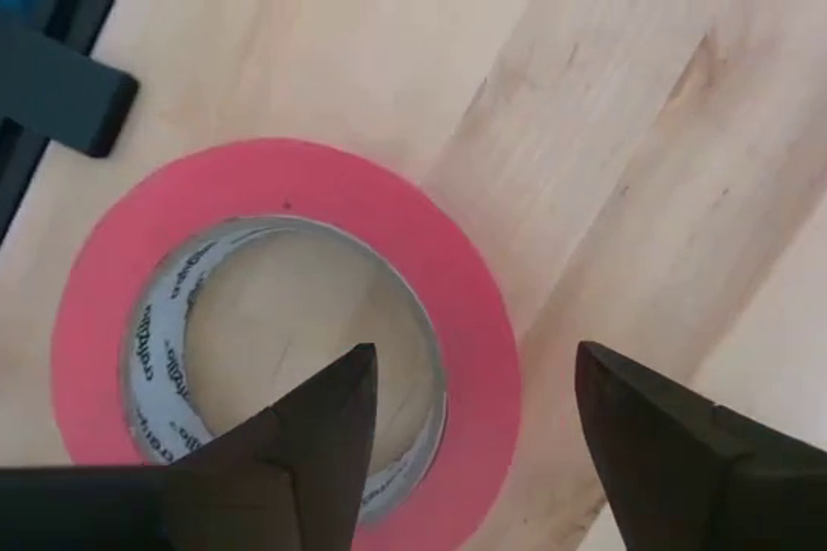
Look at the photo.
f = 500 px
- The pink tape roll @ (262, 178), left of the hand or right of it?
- left
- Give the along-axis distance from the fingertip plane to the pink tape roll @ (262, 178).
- around 0.020m
